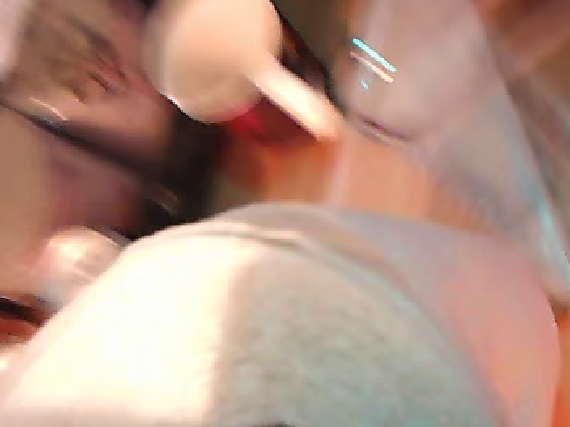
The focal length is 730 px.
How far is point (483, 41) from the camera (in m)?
0.44
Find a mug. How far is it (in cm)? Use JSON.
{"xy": [212, 46], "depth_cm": 45.4}
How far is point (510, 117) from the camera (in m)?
0.43
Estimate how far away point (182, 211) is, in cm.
49.6
